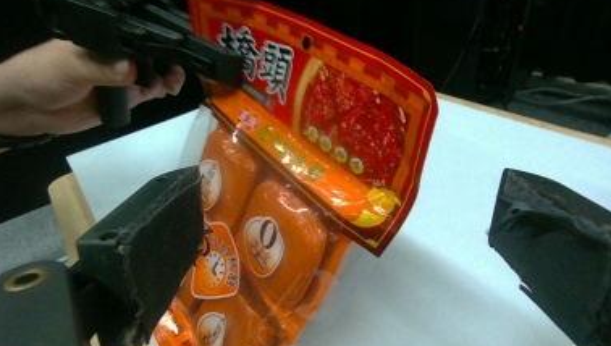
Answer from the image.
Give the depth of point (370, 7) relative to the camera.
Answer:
Approximately 153.4 cm
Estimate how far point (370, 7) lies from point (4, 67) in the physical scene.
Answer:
Approximately 152.0 cm
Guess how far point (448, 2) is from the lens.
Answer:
Approximately 139.2 cm
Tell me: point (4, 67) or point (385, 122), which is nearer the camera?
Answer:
Point (385, 122)
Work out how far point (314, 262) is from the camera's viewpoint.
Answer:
Approximately 18.9 cm
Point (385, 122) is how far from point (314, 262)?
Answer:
Approximately 8.2 cm
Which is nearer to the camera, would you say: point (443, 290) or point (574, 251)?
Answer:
Point (574, 251)
